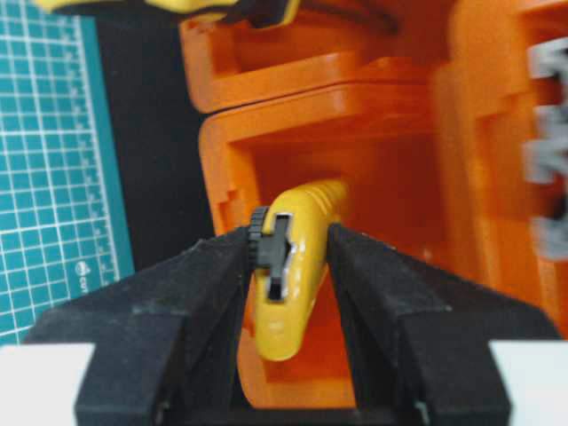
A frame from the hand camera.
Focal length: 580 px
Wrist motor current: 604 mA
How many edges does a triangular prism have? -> Nine edges
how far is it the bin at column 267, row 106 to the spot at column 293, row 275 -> 7.1 centimetres.
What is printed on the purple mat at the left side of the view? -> The mat is teal rather than purple, and it has a white grid on it.
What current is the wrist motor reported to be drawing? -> 604 mA
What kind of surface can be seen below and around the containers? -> A dark surface with a gridded mat
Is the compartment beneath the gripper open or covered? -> The compartment is open at the top.
